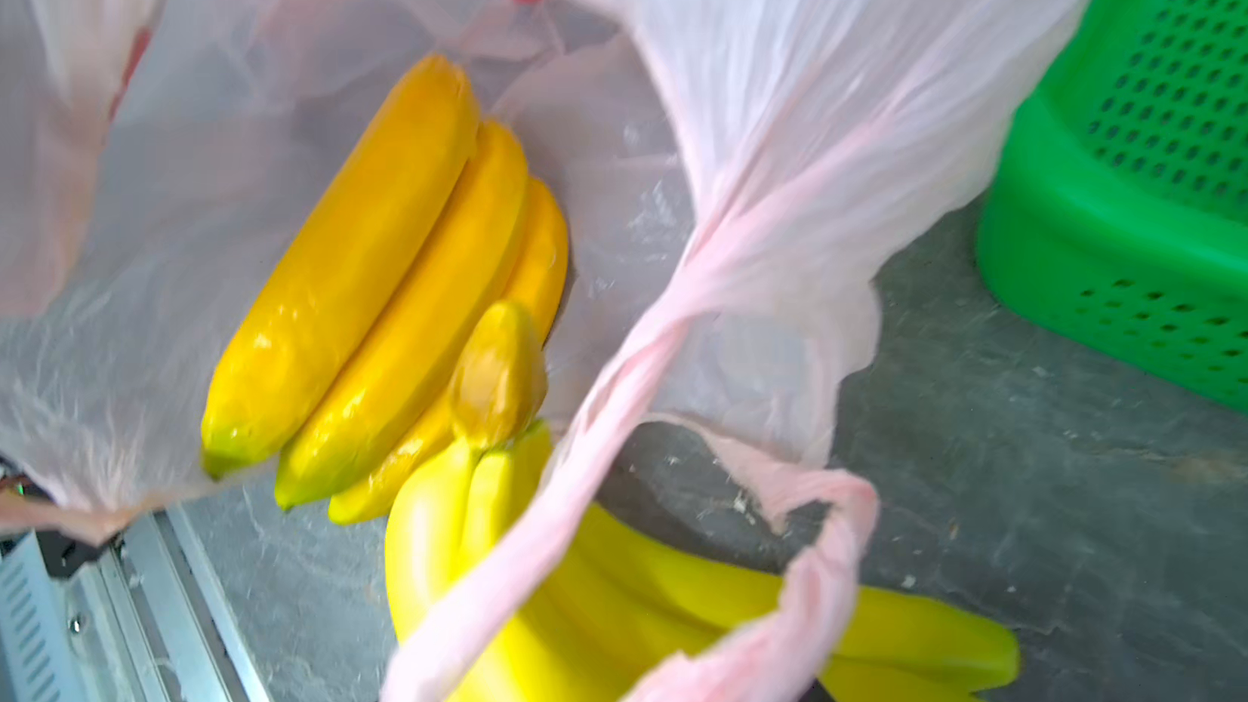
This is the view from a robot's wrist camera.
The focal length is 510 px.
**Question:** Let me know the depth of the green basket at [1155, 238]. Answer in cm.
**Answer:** I'd say 11.4 cm.

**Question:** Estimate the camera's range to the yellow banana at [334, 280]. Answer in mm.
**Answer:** 184 mm.

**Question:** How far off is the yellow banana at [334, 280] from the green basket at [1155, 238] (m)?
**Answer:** They're about 0.232 m apart.

